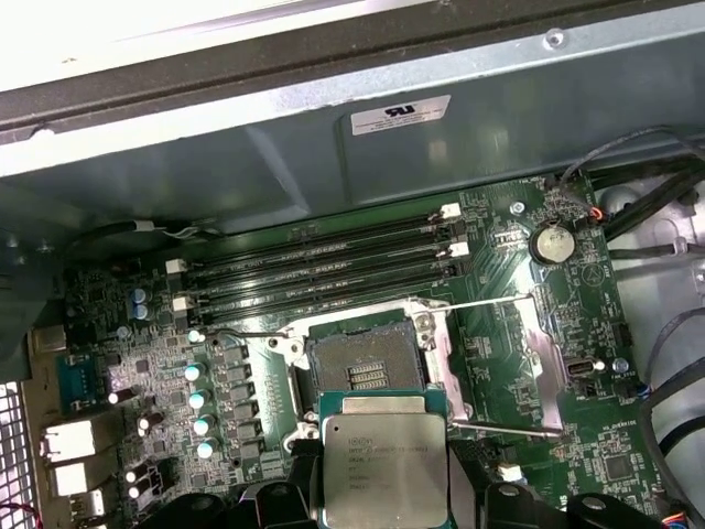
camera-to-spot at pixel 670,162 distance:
25.3 cm.
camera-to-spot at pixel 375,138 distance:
15.0 cm.
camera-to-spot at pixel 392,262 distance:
23.9 cm.
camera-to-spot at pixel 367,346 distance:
23.5 cm.
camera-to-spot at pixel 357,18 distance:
9.4 cm.
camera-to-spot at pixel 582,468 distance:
23.0 cm.
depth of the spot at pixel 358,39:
9.4 cm.
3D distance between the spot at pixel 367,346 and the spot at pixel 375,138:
12.1 cm.
